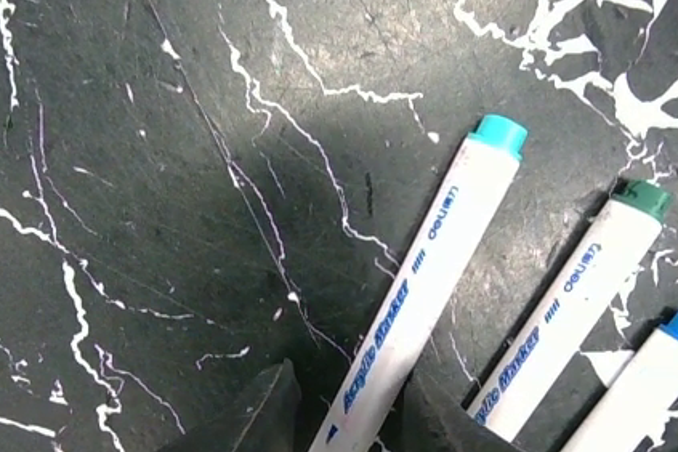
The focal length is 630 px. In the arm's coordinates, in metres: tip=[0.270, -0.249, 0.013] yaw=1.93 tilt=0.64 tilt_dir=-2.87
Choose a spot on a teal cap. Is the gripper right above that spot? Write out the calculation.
Teal cap: at (502, 133)
Where the gripper would land: (346, 382)
Error right in the image ~ 0.033 m
Error up in the image ~ 0.056 m
Image right, in the arm's axes = (cos(yaw), sin(yaw)) = (cos(1.93), sin(1.93)) = (-0.352, 0.936)
Image up, in the arm's axes = (-sin(yaw), cos(yaw)) = (-0.936, -0.352)
Move = error right * image right + error up * image up = 0.033 * (-0.352, 0.936) + 0.056 * (-0.936, -0.352) = (-0.064, 0.011) m
New position = tip + move = (0.270, -0.249) + (-0.064, 0.011) = (0.206, -0.238) m
Length of the move = sqrt((-0.064)**2 + 0.011**2) = 0.065 m
Lined up (within 0.02 m)? 0.065 >= 0.02, so no
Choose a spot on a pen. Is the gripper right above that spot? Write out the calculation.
Pen: at (484, 165)
Where the gripper would land: (346, 382)
Error right in the image ~ 0.029 m
Error up in the image ~ 0.050 m
Image right, in the arm's axes = (cos(yaw), sin(yaw)) = (cos(1.93), sin(1.93)) = (-0.352, 0.936)
Image up, in the arm's axes = (-sin(yaw), cos(yaw)) = (-0.936, -0.352)
Move = error right * image right + error up * image up = 0.029 * (-0.352, 0.936) + 0.050 * (-0.936, -0.352) = (-0.057, 0.010) m
New position = tip + move = (0.270, -0.249) + (-0.057, 0.010) = (0.213, -0.239) m
Length of the move = sqrt((-0.057)**2 + 0.010**2) = 0.058 m
Lined up (within 0.02 m)? 0.058 >= 0.02, so no
